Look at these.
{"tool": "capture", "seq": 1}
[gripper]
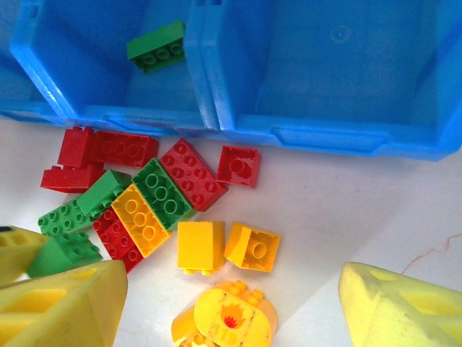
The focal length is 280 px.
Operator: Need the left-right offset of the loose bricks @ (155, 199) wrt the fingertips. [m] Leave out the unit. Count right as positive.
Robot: -0.073
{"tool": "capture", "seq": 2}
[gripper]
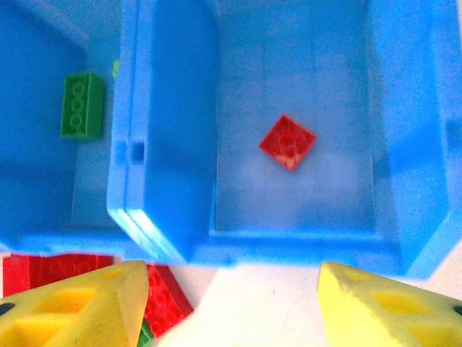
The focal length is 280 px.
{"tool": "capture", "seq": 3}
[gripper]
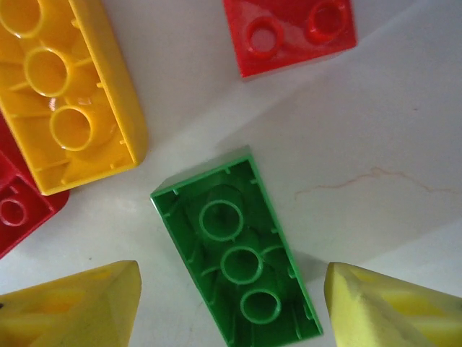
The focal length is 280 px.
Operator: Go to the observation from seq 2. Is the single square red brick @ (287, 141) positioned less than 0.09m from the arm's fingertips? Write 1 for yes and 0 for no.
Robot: 0
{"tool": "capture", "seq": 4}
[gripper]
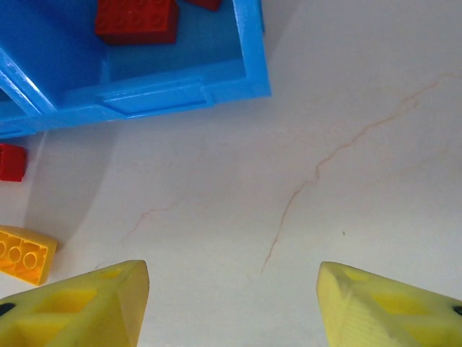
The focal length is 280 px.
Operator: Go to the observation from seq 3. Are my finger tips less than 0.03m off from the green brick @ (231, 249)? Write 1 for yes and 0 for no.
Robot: 1
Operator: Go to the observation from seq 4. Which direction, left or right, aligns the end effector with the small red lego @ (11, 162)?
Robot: left
